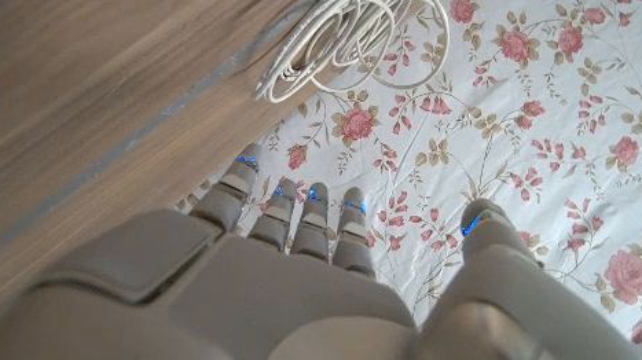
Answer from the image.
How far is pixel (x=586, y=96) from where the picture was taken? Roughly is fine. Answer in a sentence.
Pixel (x=586, y=96) sits about 574 millimeters away.
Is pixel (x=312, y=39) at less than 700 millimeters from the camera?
Yes.
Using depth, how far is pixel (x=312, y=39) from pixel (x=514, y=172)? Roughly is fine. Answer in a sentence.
It's about 449 millimeters.
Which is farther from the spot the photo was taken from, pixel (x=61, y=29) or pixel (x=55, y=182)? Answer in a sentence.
It would be pixel (x=55, y=182).
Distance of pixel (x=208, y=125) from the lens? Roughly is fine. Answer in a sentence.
It's 362 millimeters away.
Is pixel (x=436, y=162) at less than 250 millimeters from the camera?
No.
